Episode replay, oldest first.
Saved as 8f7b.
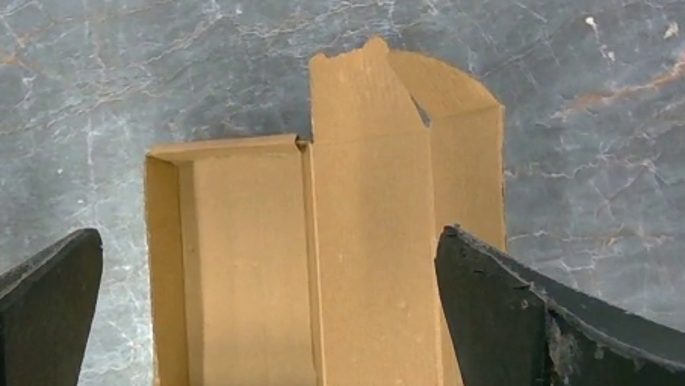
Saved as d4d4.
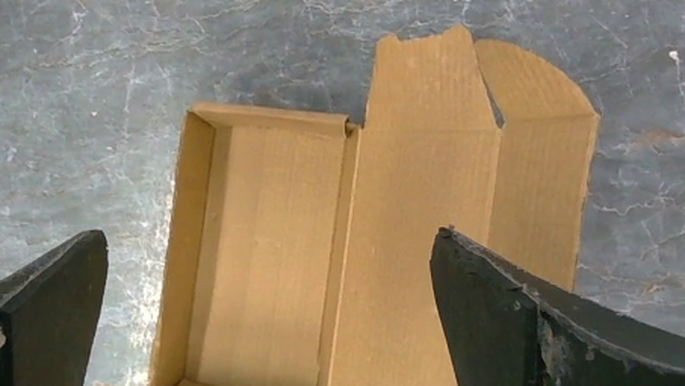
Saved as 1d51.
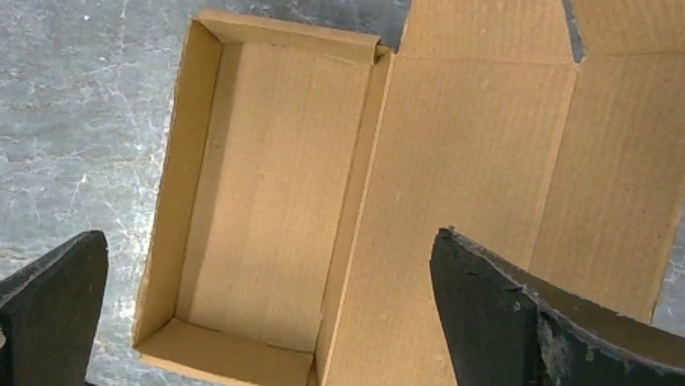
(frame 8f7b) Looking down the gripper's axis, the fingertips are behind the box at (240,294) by 10.8 cm.
